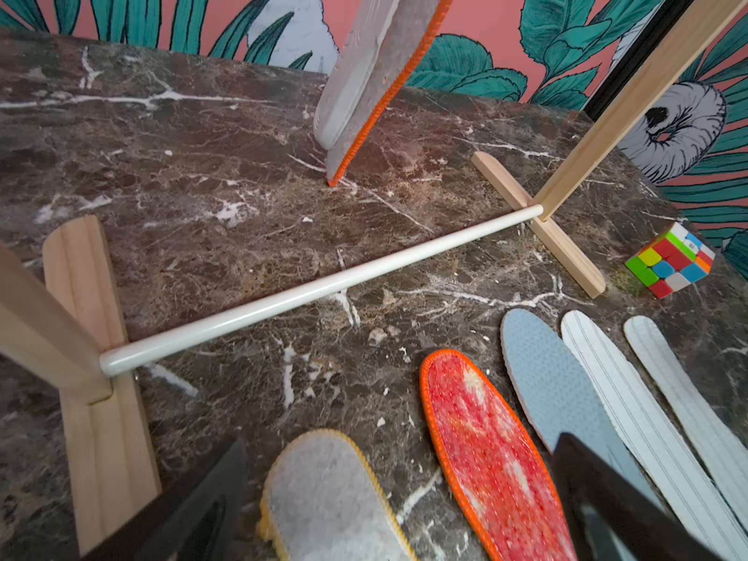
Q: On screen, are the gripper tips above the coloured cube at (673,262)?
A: No.
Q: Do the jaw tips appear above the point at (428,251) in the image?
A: No.
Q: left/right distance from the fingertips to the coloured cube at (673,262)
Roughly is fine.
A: 325 mm right.
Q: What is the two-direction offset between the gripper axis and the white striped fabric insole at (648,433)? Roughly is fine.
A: 221 mm right, then 154 mm down.
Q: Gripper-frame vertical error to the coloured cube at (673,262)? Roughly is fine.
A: 69 mm down.
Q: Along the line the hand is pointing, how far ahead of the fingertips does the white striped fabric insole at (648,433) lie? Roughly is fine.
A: 123 mm.
